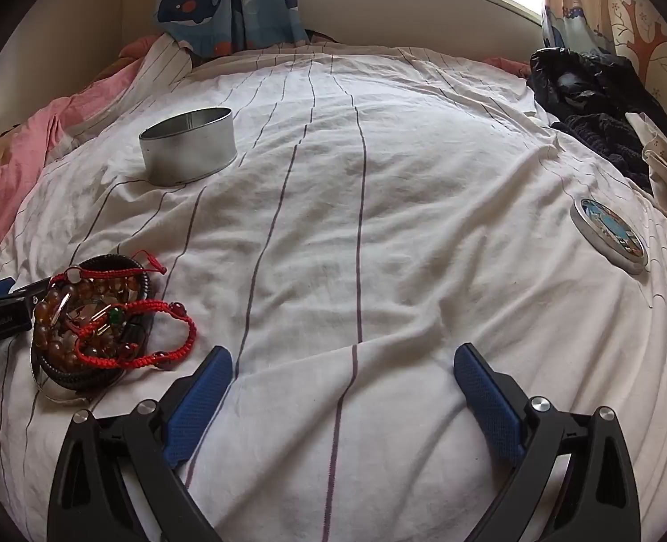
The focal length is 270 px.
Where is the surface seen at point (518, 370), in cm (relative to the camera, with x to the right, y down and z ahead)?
(7.7, 4.1, 8.9)

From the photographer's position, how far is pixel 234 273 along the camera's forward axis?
14.1 centimetres

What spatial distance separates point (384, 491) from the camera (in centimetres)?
6.3

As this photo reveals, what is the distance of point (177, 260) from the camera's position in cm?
14.5

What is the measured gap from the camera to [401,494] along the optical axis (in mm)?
62

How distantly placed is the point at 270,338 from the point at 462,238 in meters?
0.12

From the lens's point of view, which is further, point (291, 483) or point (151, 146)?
point (151, 146)

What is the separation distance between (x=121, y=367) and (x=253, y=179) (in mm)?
142

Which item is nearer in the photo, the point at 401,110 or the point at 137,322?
the point at 137,322

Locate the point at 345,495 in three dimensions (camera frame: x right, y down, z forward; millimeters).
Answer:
(3, 68, 62)

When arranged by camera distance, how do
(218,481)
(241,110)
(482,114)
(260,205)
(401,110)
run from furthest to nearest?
(482,114)
(241,110)
(401,110)
(260,205)
(218,481)

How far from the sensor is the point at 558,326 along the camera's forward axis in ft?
0.32

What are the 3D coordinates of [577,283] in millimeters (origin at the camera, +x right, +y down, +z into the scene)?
(141, 7, 111)

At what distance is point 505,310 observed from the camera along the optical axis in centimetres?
11.2

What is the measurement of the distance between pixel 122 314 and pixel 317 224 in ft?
0.39

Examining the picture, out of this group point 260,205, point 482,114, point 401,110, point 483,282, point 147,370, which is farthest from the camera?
point 482,114

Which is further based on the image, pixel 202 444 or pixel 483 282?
pixel 483 282

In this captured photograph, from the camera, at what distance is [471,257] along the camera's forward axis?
13.7 centimetres

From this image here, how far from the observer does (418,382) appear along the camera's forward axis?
94 mm

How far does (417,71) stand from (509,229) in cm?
67.7

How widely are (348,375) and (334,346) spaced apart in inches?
0.73

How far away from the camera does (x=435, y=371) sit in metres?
0.10

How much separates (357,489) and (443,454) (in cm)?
3.1
